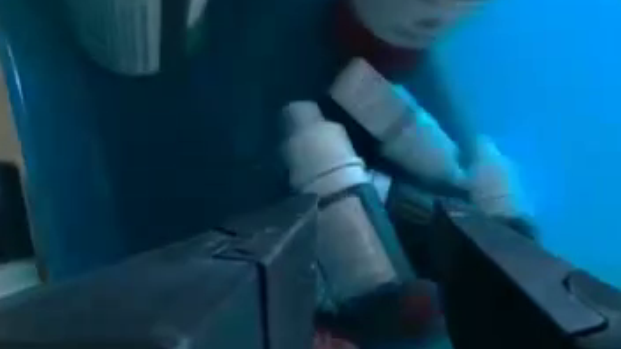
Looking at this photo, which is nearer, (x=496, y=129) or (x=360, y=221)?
(x=360, y=221)

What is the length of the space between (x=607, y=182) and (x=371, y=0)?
0.245 ft

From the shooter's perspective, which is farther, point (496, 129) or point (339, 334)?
point (496, 129)

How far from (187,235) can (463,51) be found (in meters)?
0.10

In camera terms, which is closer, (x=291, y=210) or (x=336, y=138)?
(x=291, y=210)

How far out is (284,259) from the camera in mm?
79

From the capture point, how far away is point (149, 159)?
0.15 meters

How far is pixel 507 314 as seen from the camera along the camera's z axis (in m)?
0.07

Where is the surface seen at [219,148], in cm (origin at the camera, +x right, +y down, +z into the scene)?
(-2.5, -0.7, 15.7)

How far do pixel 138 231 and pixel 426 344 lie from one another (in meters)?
0.08

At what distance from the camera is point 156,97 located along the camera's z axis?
0.16m

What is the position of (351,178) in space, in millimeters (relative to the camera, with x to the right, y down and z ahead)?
(10, 1, 130)

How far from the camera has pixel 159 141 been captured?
154mm

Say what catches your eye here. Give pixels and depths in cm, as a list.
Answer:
- small white-capped bottle [336, 184]: 12.9 cm

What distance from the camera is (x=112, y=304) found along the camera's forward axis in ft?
0.18

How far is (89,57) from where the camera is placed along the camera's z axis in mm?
146

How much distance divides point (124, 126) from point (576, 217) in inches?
4.85

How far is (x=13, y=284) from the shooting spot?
0.13m
